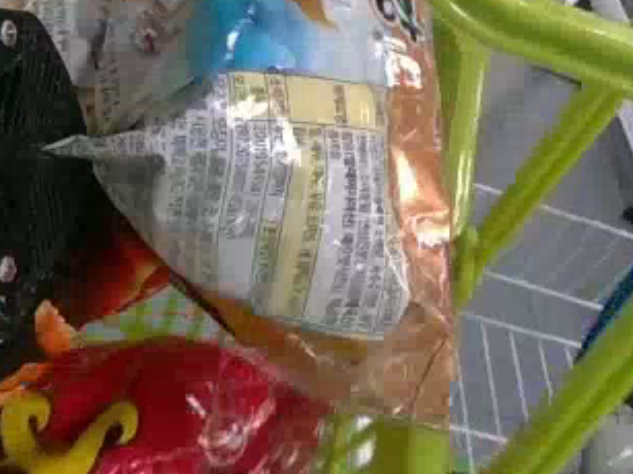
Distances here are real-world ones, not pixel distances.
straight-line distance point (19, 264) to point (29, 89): 3.2 cm.
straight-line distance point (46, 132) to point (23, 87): 1.1 cm.
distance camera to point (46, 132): 15.7 cm.
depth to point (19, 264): 15.3 cm.
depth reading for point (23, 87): 15.0 cm.
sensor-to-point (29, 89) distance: 15.1 cm.
